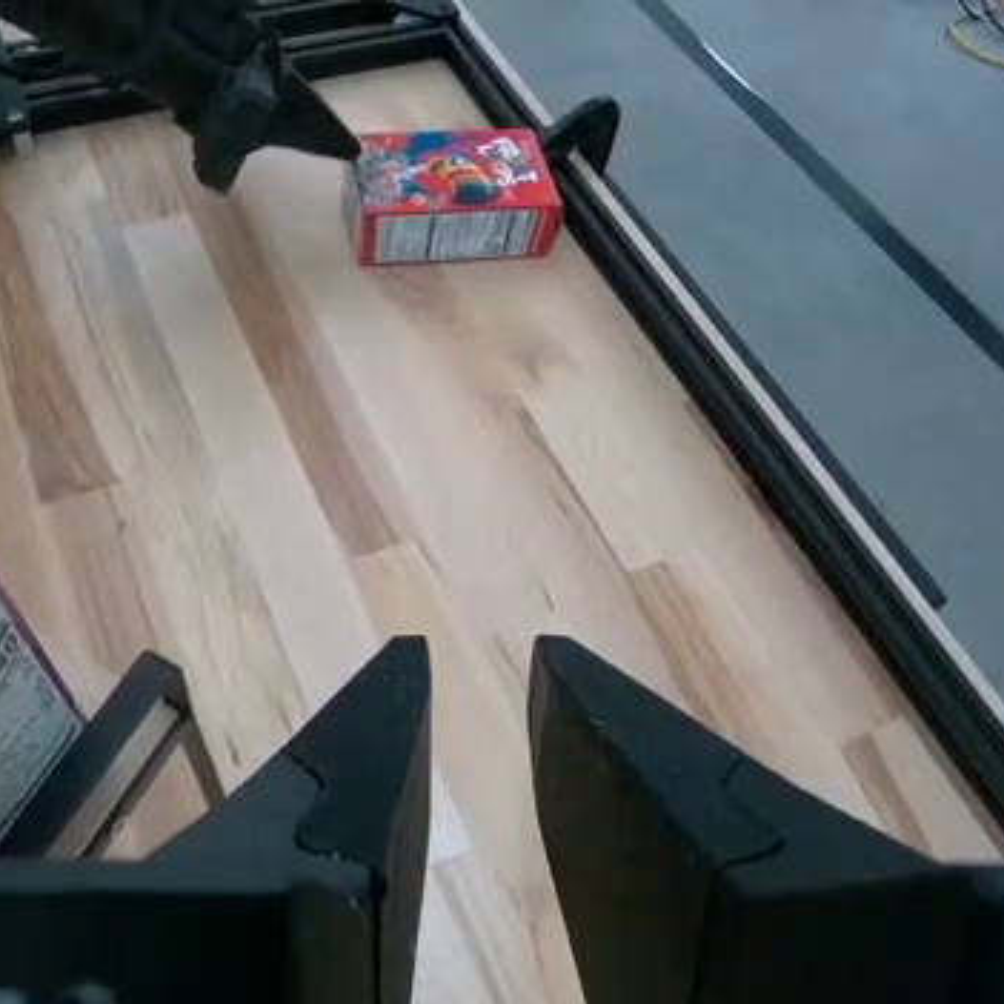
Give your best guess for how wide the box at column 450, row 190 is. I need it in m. 0.080 m, roughly.
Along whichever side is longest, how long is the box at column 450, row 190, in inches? 5.0 in, roughly.
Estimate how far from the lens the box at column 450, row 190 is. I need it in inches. About 22.0 in.
